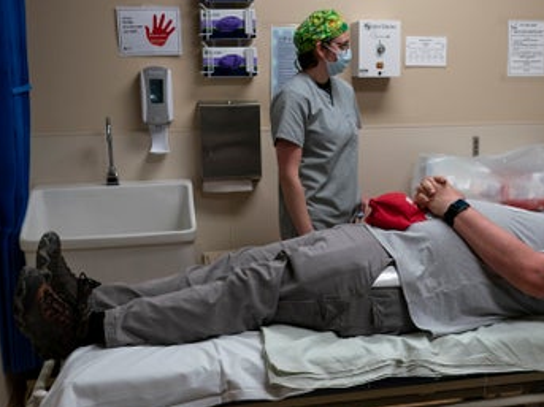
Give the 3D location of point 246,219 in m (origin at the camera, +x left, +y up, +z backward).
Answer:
(0.11, -0.07, -3.50)

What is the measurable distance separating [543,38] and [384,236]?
2083 millimetres

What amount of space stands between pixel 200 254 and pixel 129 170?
1.57 ft

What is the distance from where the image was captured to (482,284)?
196cm

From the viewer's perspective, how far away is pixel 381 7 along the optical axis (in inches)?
137

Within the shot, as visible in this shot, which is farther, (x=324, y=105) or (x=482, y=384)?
(x=324, y=105)

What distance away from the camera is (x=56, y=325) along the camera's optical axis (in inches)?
73.1

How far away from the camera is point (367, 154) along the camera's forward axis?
356 cm

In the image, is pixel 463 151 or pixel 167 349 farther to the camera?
pixel 463 151

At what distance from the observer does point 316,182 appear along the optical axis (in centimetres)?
291

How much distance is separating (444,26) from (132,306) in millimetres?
2283

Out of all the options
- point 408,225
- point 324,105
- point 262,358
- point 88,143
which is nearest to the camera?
point 262,358

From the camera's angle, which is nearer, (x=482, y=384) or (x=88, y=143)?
(x=482, y=384)

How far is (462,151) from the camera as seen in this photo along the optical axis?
365 cm

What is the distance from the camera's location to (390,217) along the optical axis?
7.00 feet

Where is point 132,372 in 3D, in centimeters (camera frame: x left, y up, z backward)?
(30, -37, -169)

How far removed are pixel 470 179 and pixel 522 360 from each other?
1678 mm

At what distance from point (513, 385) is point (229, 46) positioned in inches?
78.7

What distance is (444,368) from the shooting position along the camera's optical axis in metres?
1.80

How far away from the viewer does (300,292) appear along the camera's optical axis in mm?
1930

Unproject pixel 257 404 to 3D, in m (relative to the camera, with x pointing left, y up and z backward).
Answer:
(0.03, -0.46, -1.77)

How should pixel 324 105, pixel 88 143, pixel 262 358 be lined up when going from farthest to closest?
pixel 88 143 → pixel 324 105 → pixel 262 358

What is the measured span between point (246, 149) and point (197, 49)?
470 millimetres
